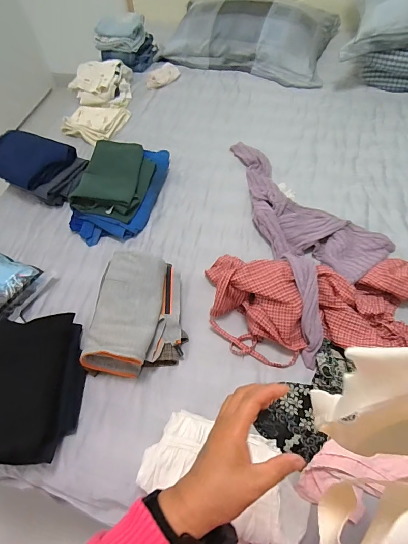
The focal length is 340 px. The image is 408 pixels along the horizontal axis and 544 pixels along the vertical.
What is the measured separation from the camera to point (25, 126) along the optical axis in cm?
224.4

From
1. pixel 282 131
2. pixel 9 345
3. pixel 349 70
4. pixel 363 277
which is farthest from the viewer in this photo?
pixel 349 70

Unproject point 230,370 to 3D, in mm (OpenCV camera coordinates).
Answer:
(62, 230, 799)

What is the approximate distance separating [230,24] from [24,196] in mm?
1141

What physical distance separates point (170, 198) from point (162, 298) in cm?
43.6

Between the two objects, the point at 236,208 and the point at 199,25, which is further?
the point at 199,25

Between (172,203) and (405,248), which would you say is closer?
(405,248)

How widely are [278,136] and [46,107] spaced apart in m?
1.90

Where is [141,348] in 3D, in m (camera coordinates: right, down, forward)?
(-0.133, 0.162, 0.725)

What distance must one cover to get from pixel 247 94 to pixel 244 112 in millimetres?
114

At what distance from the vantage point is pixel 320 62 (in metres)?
1.52

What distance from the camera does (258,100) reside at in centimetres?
136.3

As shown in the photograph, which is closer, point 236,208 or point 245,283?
point 245,283

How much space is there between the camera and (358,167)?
3.704 ft

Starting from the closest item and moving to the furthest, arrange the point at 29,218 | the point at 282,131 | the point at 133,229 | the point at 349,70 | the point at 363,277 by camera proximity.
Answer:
the point at 363,277
the point at 133,229
the point at 29,218
the point at 282,131
the point at 349,70

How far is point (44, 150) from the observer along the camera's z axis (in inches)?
43.36

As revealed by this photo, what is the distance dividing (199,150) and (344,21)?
1.04m

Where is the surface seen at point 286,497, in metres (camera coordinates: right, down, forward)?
(0.151, 0.414, 0.628)

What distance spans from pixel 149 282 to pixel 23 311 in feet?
1.19

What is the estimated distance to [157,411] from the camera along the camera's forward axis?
29.49 inches

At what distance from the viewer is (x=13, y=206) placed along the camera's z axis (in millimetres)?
1144

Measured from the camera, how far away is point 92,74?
1.39 meters

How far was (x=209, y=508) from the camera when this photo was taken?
0.29 meters
